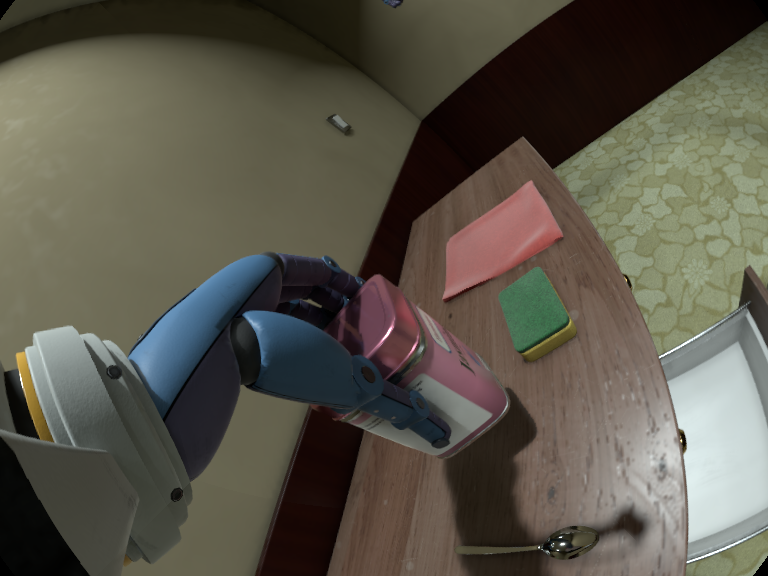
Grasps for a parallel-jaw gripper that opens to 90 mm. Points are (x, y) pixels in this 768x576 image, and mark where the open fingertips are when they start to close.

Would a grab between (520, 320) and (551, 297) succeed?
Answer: No

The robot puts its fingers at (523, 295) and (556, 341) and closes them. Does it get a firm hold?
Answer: No

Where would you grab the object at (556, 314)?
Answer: [[508, 335], [569, 295]]

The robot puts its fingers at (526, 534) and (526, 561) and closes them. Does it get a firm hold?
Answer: Yes

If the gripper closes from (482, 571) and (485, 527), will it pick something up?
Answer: No

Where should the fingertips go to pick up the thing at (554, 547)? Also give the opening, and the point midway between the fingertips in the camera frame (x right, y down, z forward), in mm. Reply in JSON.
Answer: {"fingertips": [[530, 532], [532, 561]], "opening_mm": 27, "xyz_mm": [120, 210, 137]}

